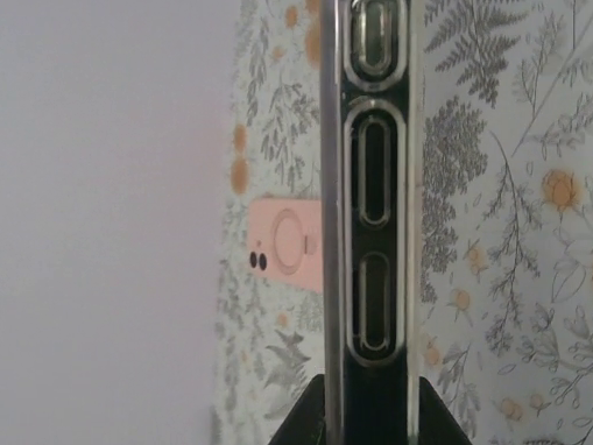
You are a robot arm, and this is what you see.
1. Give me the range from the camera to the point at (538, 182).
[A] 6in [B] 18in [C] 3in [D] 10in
[D] 10in
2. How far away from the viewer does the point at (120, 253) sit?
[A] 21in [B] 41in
[A] 21in
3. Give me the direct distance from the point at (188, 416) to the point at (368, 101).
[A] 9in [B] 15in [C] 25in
[C] 25in
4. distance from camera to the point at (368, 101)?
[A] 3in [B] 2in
[B] 2in
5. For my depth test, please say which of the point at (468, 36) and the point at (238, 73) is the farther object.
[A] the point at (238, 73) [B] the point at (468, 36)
[A] the point at (238, 73)
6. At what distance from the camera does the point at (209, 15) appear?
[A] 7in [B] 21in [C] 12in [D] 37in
[B] 21in
